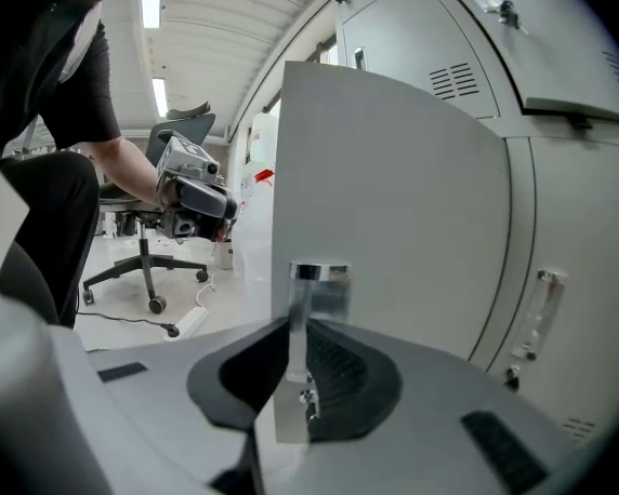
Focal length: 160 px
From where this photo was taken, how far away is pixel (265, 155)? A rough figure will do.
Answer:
That's 50 inches.
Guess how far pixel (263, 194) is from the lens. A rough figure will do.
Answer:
Around 16 inches.
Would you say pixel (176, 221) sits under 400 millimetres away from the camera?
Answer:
yep
